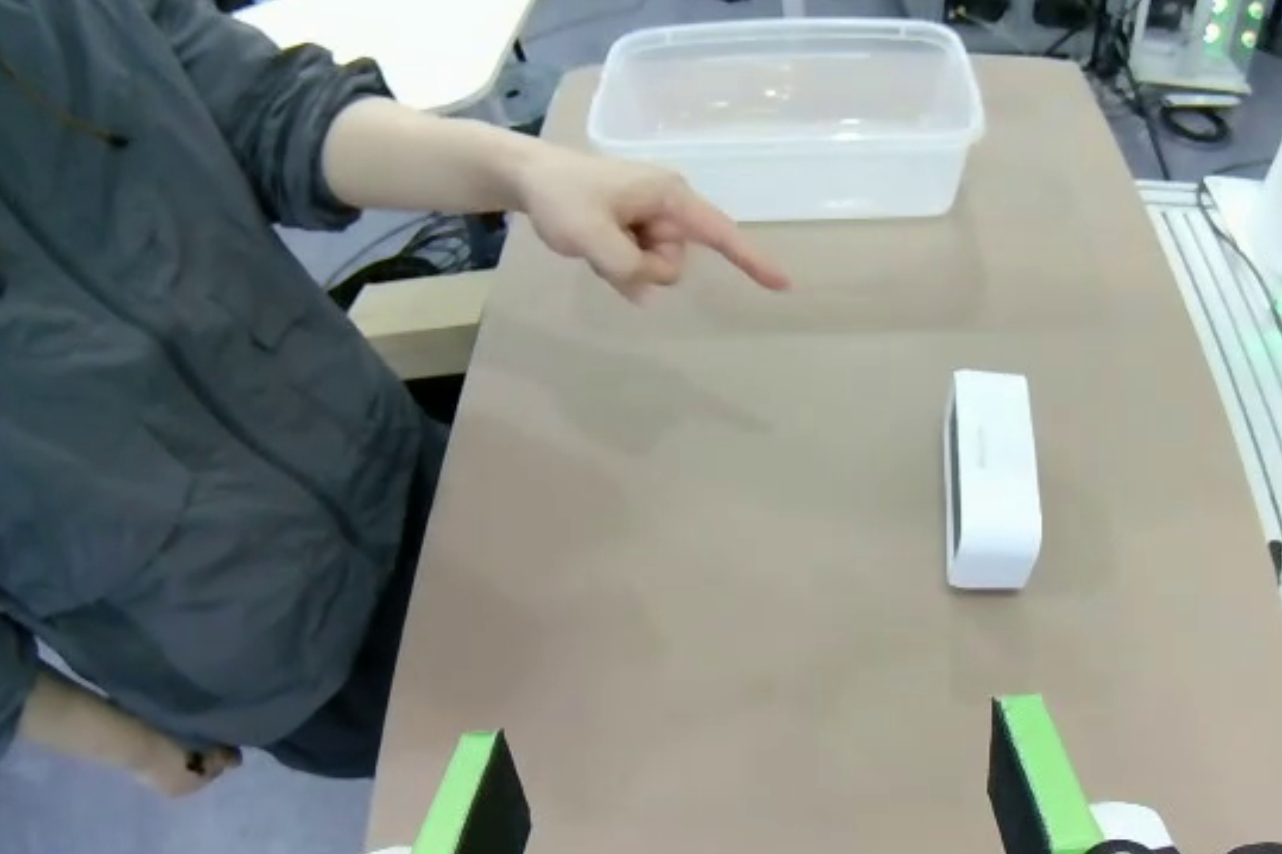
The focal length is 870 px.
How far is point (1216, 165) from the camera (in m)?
2.130
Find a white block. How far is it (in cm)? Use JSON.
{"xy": [993, 517], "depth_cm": 48.5}
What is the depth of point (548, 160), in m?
0.491
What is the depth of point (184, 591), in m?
0.499
